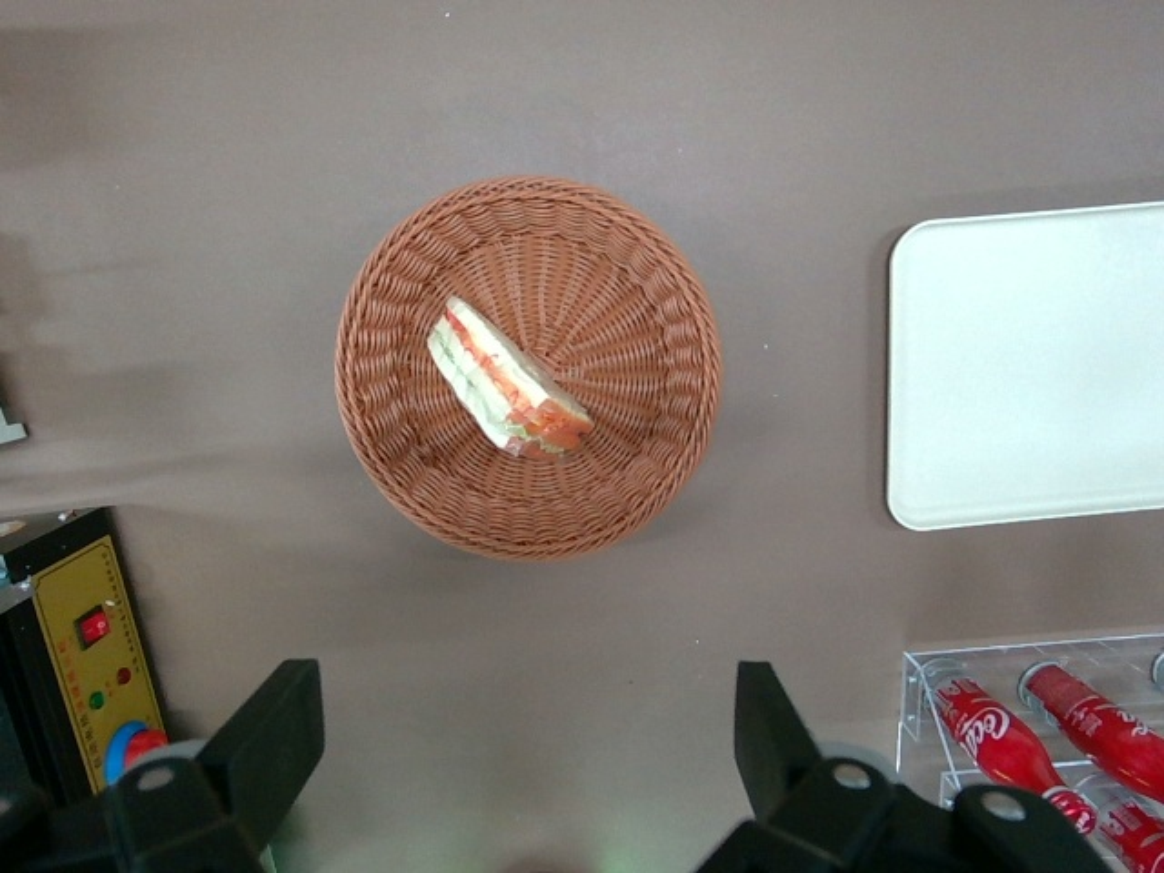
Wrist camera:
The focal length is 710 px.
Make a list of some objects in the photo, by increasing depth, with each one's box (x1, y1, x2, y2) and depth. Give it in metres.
1. wrapped sandwich: [427, 296, 593, 458]; 0.474 m
2. black and yellow machine: [0, 509, 166, 806]; 0.547 m
3. red soda bottle: [922, 658, 1097, 833]; 0.551 m
4. brown wicker basket: [336, 176, 722, 560]; 0.565 m
5. red soda bottle: [1018, 662, 1164, 802]; 0.567 m
6. white tray: [888, 202, 1164, 529]; 0.599 m
7. clear plastic bin: [897, 633, 1164, 808]; 0.689 m

